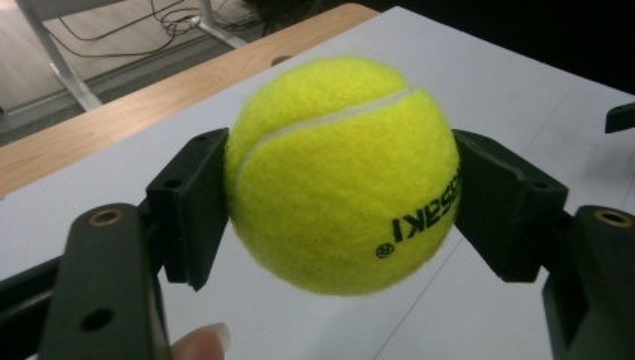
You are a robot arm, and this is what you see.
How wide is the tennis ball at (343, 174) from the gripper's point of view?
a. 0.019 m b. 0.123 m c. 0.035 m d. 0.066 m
d
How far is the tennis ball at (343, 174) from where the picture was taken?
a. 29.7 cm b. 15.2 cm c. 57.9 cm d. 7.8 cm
d
